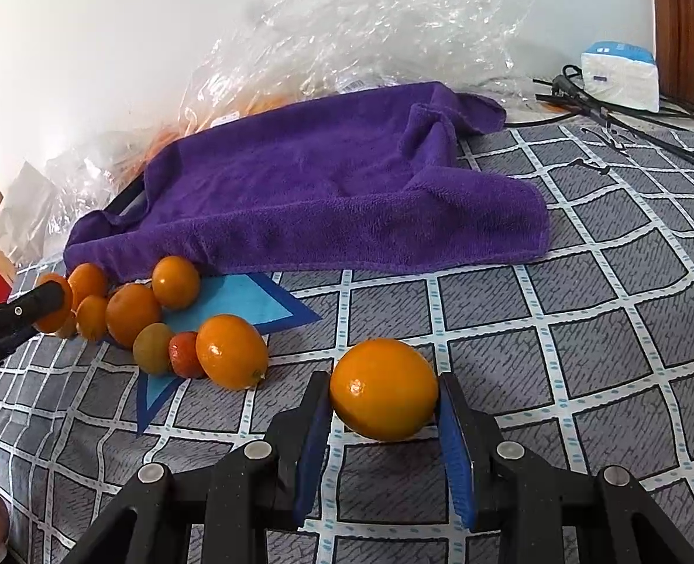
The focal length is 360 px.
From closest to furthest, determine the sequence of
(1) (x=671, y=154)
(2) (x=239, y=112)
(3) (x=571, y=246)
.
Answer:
(3) (x=571, y=246) → (1) (x=671, y=154) → (2) (x=239, y=112)

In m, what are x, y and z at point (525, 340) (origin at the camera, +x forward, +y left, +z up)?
(0.129, -0.070, -0.023)

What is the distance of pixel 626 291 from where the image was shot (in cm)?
12.3

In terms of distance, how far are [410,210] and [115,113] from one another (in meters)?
0.632

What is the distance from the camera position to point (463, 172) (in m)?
0.160

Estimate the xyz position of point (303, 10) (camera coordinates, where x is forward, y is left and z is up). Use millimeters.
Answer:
(376, 67, 356)

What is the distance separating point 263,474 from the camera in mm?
69

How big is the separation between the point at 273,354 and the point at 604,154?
25.7cm

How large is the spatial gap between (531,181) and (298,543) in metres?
0.230

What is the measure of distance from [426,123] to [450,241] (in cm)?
10.2

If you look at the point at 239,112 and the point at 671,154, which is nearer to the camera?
the point at 671,154

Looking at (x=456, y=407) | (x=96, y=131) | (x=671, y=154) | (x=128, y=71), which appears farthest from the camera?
(x=96, y=131)

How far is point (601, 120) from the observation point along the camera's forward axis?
0.242 m

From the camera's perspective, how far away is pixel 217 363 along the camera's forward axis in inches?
5.68

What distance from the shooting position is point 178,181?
37.0cm

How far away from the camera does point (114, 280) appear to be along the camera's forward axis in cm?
25.6

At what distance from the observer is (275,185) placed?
27.7cm

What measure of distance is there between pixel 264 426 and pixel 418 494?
2.67 inches

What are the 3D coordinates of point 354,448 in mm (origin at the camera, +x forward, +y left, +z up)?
(120, -2, -59)

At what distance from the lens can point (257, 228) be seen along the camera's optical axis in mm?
190

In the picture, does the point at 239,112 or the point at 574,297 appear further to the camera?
the point at 239,112

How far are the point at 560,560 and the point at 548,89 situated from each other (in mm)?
433

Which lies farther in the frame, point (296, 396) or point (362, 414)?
point (296, 396)
